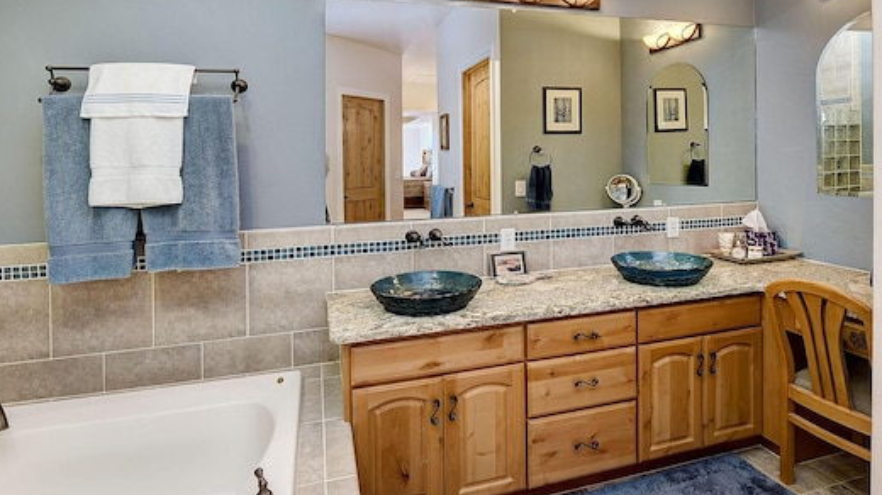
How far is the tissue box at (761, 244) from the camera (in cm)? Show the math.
Opposite edges: (745, 242), (779, 242)
Physical size ≈ 17.9 cm
Size in the image = 779 − 745 = 34 px
Focal length ≈ 590 px
Distance from the camera = focal length × physical size / size in the image = 590 × 17.9 / 34 = 310.6 cm
